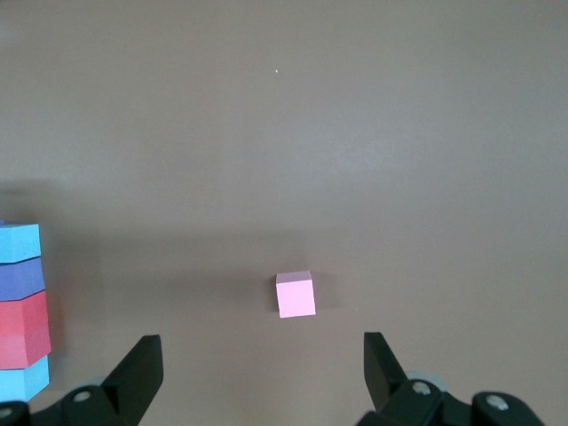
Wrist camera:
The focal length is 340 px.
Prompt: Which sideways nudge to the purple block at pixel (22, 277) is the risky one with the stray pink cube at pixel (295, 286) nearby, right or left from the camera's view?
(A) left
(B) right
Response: B

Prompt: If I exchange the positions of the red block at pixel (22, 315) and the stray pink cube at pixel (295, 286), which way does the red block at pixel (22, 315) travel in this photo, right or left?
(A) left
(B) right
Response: B

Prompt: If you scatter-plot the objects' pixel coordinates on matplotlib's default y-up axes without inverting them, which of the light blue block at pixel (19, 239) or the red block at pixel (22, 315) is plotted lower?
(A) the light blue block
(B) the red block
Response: A

